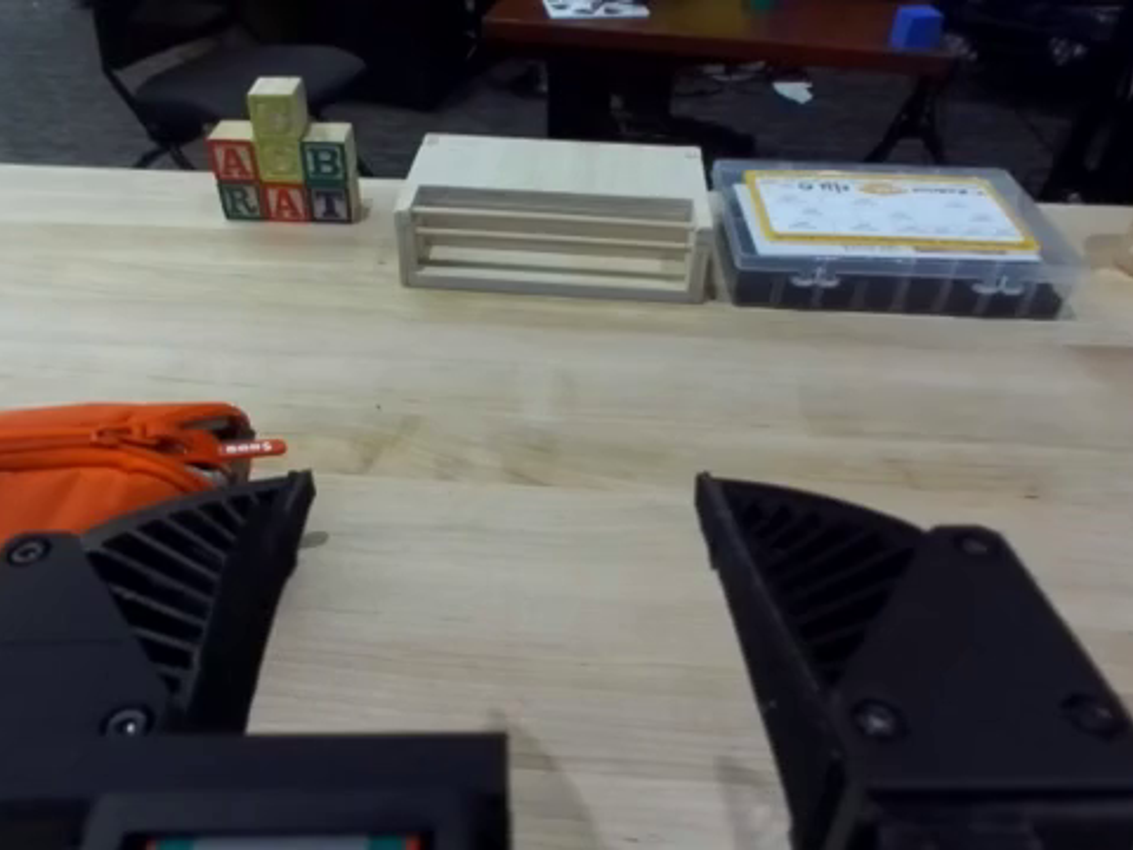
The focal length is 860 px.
Q1. I'm curious how long the pale wooden box is.
A. 7 in B. 15 in
A1. A

Q2. depth of the pale wooden box
A. 56 in B. 34 in C. 13 in D. 21 in
A2. D

